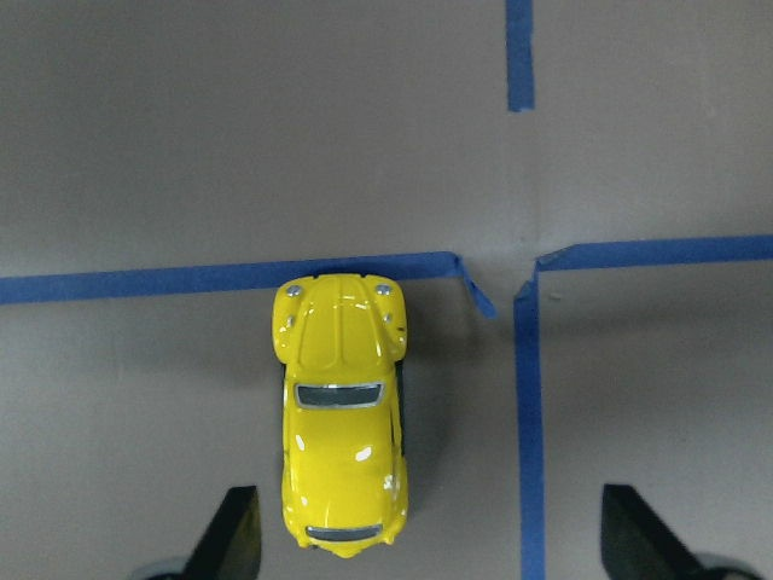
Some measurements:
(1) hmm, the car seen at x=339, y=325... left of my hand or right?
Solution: Left!
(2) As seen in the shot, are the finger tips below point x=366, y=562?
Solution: No.
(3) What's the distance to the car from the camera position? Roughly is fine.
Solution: Roughly 8 in from the viewpoint.
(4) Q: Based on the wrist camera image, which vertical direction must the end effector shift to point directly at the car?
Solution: Up, toward the car.
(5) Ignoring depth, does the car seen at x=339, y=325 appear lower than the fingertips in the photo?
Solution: No.
